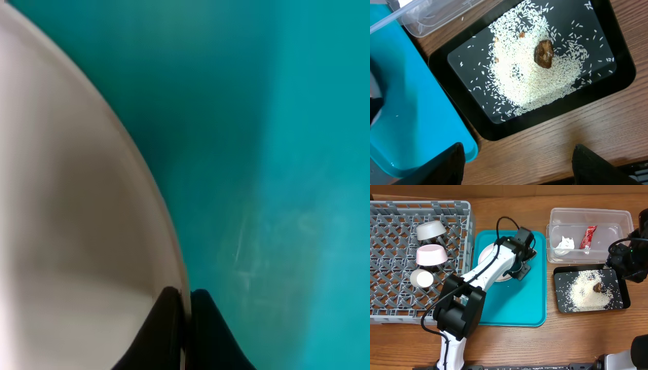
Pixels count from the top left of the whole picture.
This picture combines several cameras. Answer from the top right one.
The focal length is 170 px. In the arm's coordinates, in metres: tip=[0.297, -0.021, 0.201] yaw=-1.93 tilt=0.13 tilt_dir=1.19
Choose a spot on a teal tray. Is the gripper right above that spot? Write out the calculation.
Teal tray: at (410, 117)
Going straight down, the gripper lands at: (534, 62)
Offset right in the image ≈ -0.271 m
Offset up in the image ≈ -0.140 m
Image right, in the arm's axes = (cos(yaw), sin(yaw)) = (cos(-1.93), sin(-1.93)) = (-0.352, -0.936)
Image up, in the arm's axes = (-sin(yaw), cos(yaw)) = (0.936, -0.352)
Move = offset right · image right + offset up · image up = -0.271 · (-0.352, -0.936) + (-0.140) · (0.936, -0.352) = (-0.036, 0.303) m
Goal = tip + move = (0.297, -0.021) + (-0.036, 0.303) = (0.261, 0.282) m
Distance to move = √((-0.036)² + 0.303²) = 0.305 m
Lined up (within 0.02 m)? 0.305 ≥ 0.02, so no
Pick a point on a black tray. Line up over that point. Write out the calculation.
Black tray: at (616, 75)
Going straight down, the gripper lands at: (534, 62)
Offset right in the image ≈ 0.129 m
Offset up in the image ≈ -0.018 m
Image right, in the arm's axes = (cos(yaw), sin(yaw)) = (cos(-1.93), sin(-1.93)) = (-0.352, -0.936)
Image up, in the arm's axes = (-sin(yaw), cos(yaw)) = (0.936, -0.352)
Move = offset right · image right + offset up · image up = 0.129 · (-0.352, -0.936) + (-0.018) · (0.936, -0.352) = (-0.062, -0.114) m
Goal = tip + move = (0.297, -0.021) + (-0.062, -0.114) = (0.235, -0.135) m
Distance to move = √((-0.062)² + (-0.114)²) = 0.130 m
Already lined up (within 0.02 m)? 0.130 ≥ 0.02, so no
